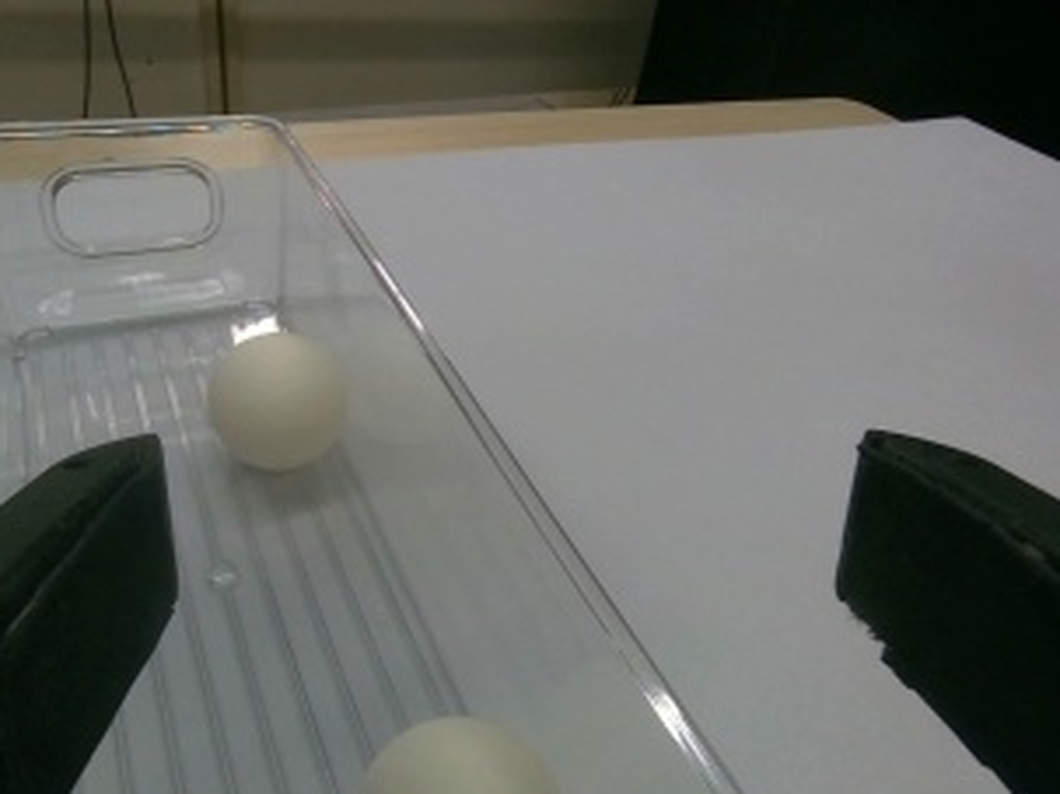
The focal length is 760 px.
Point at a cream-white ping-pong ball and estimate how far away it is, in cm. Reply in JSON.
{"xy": [278, 390], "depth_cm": 21.3}
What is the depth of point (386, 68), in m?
1.512
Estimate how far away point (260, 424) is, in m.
0.214
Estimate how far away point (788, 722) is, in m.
0.195
